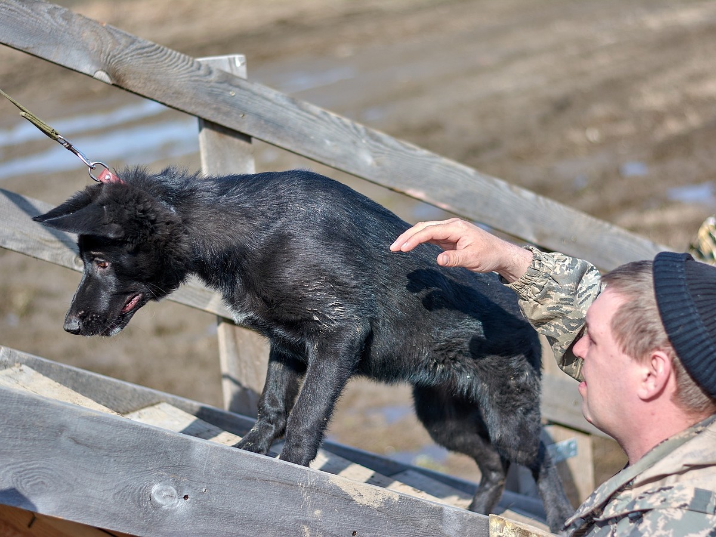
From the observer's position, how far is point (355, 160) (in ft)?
11.8

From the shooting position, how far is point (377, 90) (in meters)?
13.8

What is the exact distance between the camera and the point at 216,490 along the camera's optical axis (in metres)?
2.11

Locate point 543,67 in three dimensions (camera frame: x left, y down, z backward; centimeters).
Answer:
(-364, -395, -1481)

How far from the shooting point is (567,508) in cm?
360

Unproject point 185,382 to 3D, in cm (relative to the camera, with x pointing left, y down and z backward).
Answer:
(151, 100, -661)

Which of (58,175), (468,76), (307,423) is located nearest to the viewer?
(307,423)

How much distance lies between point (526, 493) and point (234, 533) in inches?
107

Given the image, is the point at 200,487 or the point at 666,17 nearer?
the point at 200,487

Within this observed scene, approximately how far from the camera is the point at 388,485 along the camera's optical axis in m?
3.18

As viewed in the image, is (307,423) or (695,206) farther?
(695,206)

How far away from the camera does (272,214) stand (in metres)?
3.00

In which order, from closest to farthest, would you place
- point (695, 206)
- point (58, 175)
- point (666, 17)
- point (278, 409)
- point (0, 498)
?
point (0, 498), point (278, 409), point (695, 206), point (58, 175), point (666, 17)

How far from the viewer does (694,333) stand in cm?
182

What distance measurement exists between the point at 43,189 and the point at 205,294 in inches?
293

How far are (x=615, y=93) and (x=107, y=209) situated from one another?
1176 centimetres

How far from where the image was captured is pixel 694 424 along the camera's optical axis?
1956 millimetres

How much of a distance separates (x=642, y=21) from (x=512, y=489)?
16.2 metres

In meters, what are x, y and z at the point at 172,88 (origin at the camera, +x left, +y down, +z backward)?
(0.80, -0.78, -3.25)

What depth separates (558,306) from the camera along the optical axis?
2.58 meters

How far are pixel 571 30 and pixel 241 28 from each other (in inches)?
323

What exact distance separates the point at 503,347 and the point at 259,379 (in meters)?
1.31

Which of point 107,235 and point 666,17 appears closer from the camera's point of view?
point 107,235
